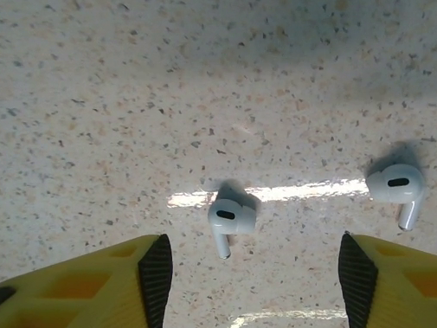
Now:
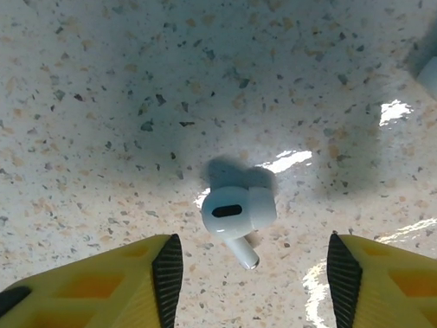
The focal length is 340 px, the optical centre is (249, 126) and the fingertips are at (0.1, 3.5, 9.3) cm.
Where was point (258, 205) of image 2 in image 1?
[245, 218]
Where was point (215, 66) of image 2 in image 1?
[253, 126]
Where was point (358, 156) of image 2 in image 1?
[317, 211]
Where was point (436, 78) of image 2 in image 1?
[374, 183]
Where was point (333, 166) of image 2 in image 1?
[300, 212]
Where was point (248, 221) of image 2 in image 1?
[235, 225]
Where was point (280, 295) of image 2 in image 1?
[233, 286]
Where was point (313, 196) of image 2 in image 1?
[280, 226]
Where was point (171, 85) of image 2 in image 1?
[222, 126]
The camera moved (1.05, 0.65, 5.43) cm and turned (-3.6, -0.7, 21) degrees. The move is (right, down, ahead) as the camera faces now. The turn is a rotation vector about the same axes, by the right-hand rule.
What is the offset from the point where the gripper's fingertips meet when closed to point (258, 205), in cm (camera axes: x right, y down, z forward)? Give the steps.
Same point in image 1: (245, 218)
Lens distortion: small
With the camera's turn undone = (245, 218) rotated by (3.6, 0.7, -21) degrees = (278, 191)
Disparity in x = 278 - 258 = 20 px
Pixels from centre = 278 - 249 = 29 px
Depth = (focal length × move right - pixels from centre × move ahead) / disparity = (340 × 1.05 - 29 × 5.43) / 20 = (357 - 157.47) / 20 = 199.53 / 20 = 10.0 cm
Right of the camera = (x - centre x) × depth / focal length = (258 - 249) × 10.0 / 340 = 0.3 cm
Down from the camera = (y - centre y) × depth / focal length = (205 - 126) × 10.0 / 340 = 2.3 cm
Offset = (right, down, depth) - fingertips = (0.3, 2.3, 10.0) - (0.1, 3.5, 9.3) = (0.2, -1.2, 0.7) cm
Is that point where the fingertips would close? maybe
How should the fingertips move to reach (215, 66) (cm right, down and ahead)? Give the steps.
Same point in image 1: (253, 126)
Lens distortion: small
With the camera's turn undone = (253, 126) rotated by (3.6, 0.7, -21) degrees = (253, 103)
Disparity in x = 253 - 215 = 38 px
Pixels from centre = 253 - 249 = 4 px
Depth = (focal length × move right - pixels from centre × move ahead) / disparity = (340 × 1.05 - 4 × 5.43) / 38 = (357 - 21.72) / 38 = 335.28 / 38 = 8.8 cm
Right of the camera = (x - centre x) × depth / focal length = (215 - 249) × 8.8 / 340 = -0.9 cm
Down from the camera = (y - centre y) × depth / focal length = (66 - 126) × 8.8 / 340 = -1.6 cm
Offset = (right, down, depth) - fingertips = (-0.9, -1.6, 8.8) - (0.1, 3.5, 9.3) = (-1.0, -5.1, -0.5) cm
Is that point where the fingertips would close? no
